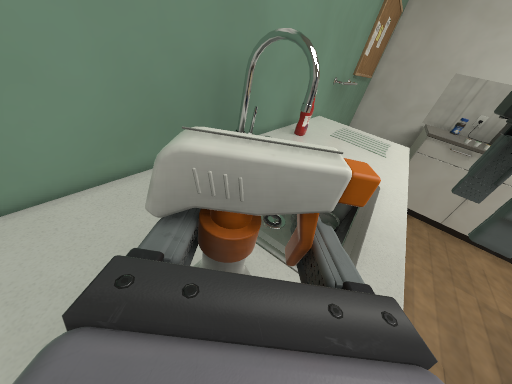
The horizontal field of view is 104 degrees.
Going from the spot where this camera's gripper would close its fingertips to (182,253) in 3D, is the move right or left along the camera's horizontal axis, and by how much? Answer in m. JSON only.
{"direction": "left", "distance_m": 0.028}

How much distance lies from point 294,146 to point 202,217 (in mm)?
56

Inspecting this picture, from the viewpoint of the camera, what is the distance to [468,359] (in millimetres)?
1182

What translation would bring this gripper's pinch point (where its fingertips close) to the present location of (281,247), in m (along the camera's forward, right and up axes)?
(0.246, 0.054, -0.100)

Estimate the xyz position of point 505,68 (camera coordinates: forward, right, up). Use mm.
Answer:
(1885, 2367, 1172)

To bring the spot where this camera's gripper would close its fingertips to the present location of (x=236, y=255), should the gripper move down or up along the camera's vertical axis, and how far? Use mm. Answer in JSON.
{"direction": "down", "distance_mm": 20}

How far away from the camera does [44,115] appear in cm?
32.0

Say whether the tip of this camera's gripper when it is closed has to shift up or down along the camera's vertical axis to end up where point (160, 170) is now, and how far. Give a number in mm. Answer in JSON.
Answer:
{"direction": "up", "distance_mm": 20}

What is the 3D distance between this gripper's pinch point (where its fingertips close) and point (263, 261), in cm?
24.5

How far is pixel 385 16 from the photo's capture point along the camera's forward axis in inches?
62.64

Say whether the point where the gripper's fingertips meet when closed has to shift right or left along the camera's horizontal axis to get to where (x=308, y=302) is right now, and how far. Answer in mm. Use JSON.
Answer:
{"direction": "right", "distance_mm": 19}

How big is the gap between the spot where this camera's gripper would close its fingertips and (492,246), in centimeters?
19.8

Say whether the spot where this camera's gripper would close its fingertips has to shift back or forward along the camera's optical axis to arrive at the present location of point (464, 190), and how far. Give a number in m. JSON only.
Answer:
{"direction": "forward", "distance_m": 0.085}

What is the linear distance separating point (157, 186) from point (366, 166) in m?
0.089

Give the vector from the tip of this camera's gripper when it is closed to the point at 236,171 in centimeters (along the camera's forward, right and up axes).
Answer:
(-7.7, -0.5, 2.0)

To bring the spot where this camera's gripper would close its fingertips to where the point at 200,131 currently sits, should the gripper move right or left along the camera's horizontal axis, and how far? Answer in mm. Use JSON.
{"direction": "left", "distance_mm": 20}

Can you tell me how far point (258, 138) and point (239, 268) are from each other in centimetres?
7.7

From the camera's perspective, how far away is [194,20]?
1.432 ft

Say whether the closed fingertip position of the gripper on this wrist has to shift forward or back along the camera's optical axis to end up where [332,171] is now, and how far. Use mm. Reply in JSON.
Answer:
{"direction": "back", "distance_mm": 79}

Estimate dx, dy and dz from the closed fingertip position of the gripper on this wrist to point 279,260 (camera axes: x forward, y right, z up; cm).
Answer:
(22.3, 4.7, -11.8)
